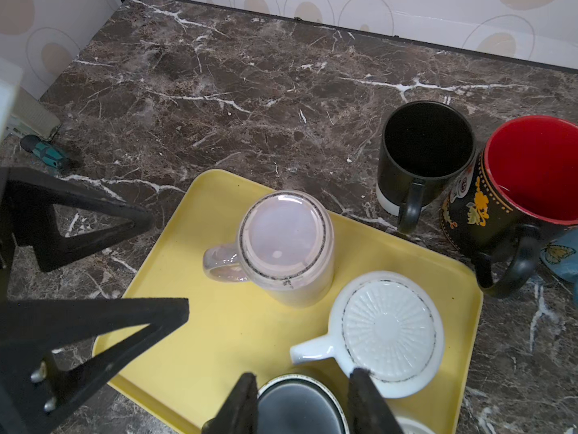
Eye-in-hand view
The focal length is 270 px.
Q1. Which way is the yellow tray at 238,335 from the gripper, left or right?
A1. left

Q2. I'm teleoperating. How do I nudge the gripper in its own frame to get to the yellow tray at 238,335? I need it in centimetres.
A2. left by 7.2 centimetres; down by 15.3 centimetres; forward by 16.5 centimetres

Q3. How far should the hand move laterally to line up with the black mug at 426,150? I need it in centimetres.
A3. right by 15.1 centimetres

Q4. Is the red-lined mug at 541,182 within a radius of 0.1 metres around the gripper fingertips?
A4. no

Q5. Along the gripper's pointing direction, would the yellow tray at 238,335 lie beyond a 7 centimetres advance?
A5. yes

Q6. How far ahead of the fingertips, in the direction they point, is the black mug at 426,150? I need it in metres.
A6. 0.265 metres

